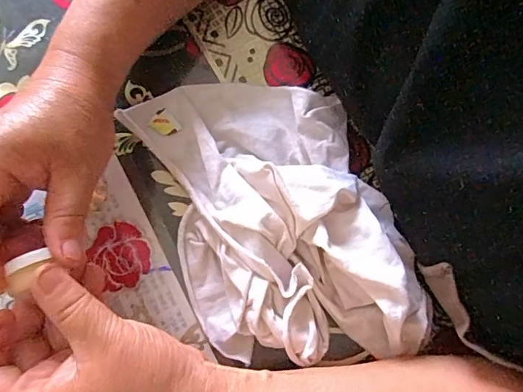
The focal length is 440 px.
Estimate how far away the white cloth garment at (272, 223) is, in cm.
27.6
